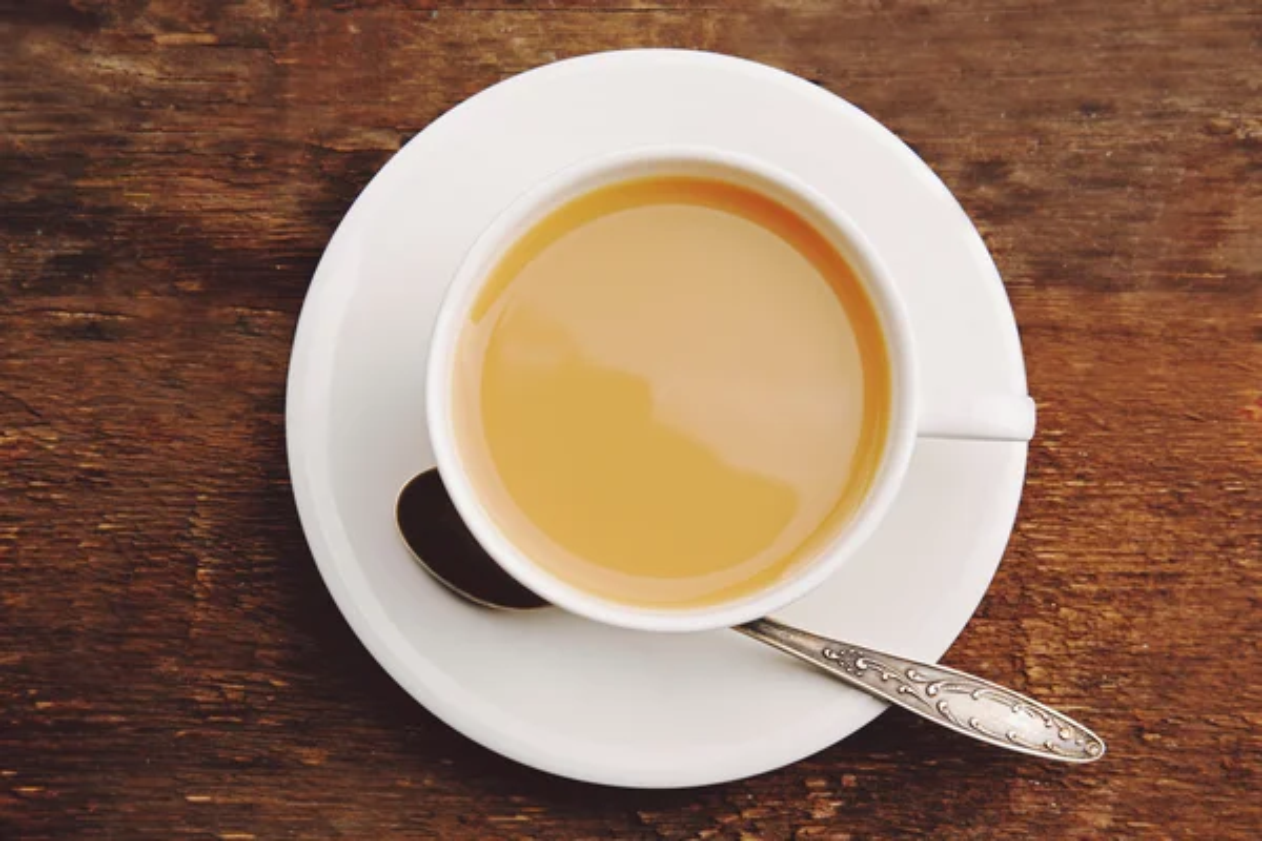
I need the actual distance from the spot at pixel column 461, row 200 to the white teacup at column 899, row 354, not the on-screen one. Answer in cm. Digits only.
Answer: 9.8
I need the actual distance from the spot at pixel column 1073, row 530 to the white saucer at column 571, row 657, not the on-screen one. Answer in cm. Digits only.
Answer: 12.3
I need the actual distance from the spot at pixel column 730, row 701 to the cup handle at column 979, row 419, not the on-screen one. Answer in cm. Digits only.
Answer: 8.1
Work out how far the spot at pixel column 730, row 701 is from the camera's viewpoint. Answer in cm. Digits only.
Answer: 34.3
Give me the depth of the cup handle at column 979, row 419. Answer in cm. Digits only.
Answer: 31.2
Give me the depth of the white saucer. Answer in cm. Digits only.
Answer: 34.1
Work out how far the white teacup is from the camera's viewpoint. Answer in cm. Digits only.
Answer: 31.5
